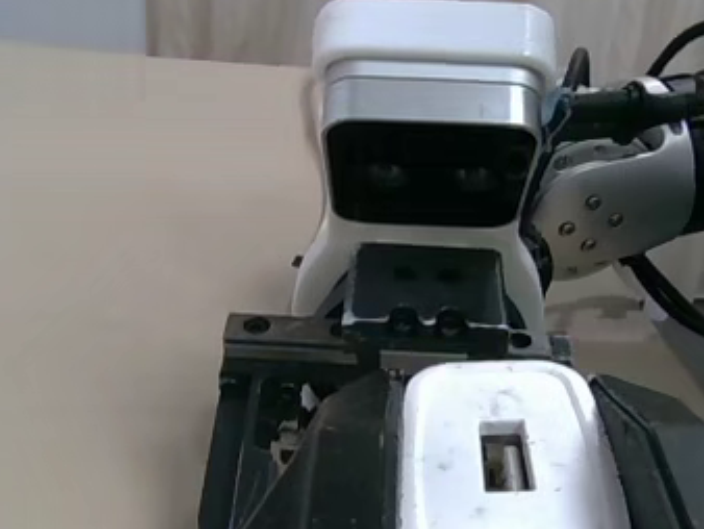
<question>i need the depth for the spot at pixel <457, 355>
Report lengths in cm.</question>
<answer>18.1 cm.</answer>
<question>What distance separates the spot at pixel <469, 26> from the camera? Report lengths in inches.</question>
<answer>6.2 in.</answer>
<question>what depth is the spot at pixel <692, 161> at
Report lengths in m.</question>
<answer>0.275 m.</answer>
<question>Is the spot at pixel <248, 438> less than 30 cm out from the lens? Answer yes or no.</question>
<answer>Yes.</answer>
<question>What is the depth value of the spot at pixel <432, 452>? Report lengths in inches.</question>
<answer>3.3 in.</answer>
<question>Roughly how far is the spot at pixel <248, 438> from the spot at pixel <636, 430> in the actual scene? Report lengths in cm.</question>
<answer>10.9 cm.</answer>
